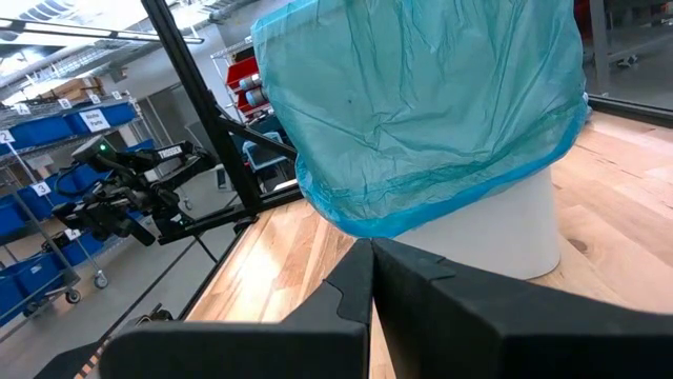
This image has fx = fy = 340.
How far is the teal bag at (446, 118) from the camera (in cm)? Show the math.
Physical span ~ 23.9 cm
Edge pixels: (279, 118), (585, 118)
Span in pixels = 585 - 279 = 306 px
Depth = focal length * physical span / span in pixels = 340 * 23.9 / 306 = 26.6 cm
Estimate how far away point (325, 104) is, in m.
0.26
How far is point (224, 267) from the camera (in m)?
0.60
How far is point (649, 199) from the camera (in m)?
0.36
